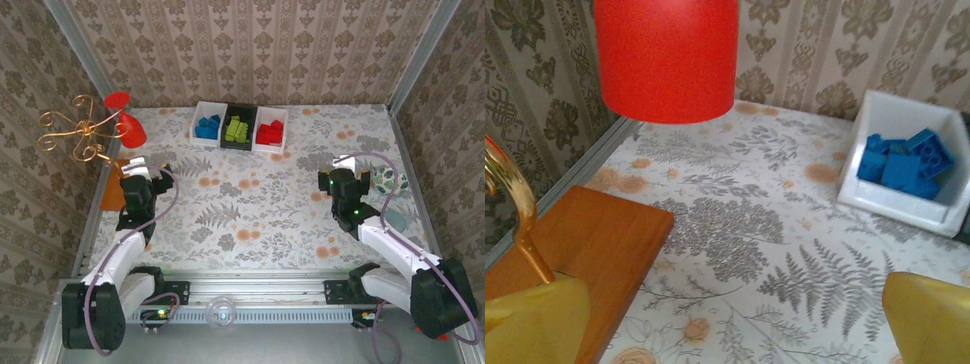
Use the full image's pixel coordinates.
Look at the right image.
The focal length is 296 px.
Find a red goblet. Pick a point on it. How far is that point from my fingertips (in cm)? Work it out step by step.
Where the fingertips would meet: pixel (735, 290), depth ≈ 9.4 cm
Red goblet: pixel (667, 57), depth ≈ 14.9 cm
Forward = object depth − fingertip depth = 14.9 − 9.4 = 5.5 cm
Right of the fingertips ≈ -3.4 cm
Down from the fingertips ≈ -9.8 cm
Distance = √(forward² + right² + down²) = √(5.5² + (-3.4)² + (-9.8)²) = 11.7 cm
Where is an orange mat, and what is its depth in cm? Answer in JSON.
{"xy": [568, 242], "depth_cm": 27.1}
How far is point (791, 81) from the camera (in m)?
0.497
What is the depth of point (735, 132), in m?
0.450
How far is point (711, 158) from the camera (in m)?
0.402
